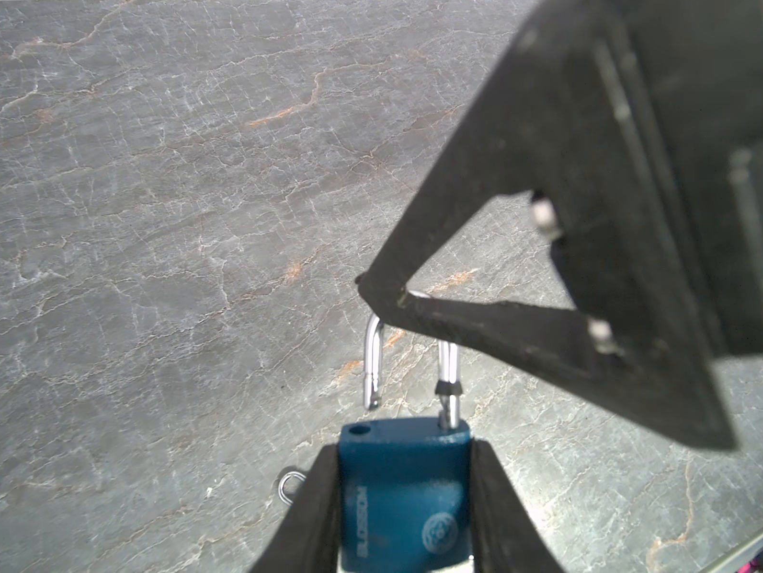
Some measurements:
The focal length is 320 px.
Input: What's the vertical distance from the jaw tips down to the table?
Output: about 19 centimeters
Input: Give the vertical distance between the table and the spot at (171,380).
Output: about 0 centimeters
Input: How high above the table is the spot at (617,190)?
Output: about 27 centimeters
